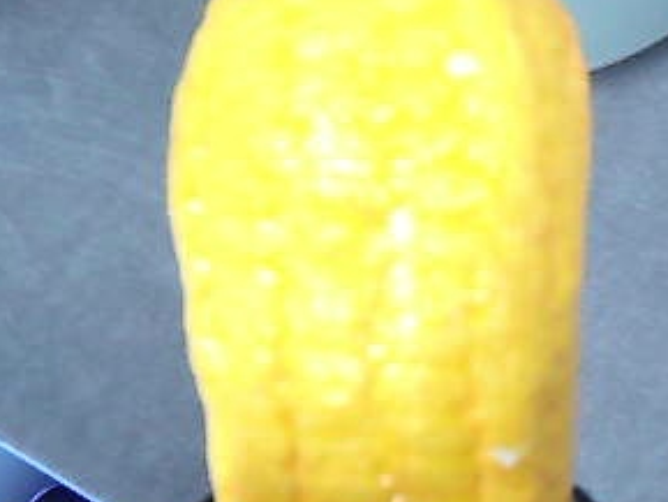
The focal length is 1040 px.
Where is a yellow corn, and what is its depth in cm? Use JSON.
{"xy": [382, 144], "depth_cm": 9.1}
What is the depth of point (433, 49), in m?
0.09
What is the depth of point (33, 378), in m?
0.42
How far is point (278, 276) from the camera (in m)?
0.09
